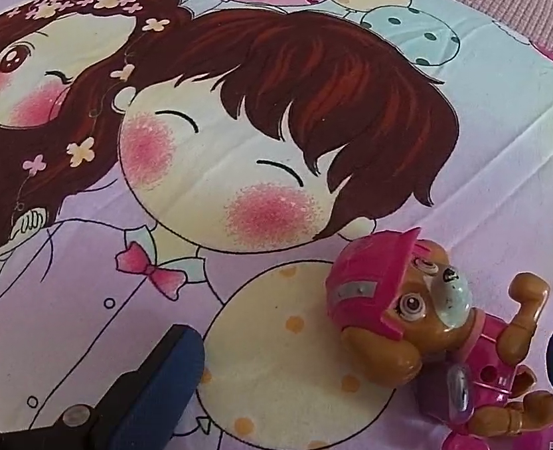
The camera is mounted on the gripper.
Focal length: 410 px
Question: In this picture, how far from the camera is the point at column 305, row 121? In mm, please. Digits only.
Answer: 157

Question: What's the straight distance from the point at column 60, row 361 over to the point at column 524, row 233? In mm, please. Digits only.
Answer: 174

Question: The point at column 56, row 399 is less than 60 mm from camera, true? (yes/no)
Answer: no

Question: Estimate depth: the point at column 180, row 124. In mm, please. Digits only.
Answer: 154

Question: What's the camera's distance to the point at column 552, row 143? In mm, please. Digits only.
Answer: 167

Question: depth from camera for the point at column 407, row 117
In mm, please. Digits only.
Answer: 165

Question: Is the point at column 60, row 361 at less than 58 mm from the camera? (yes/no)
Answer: no

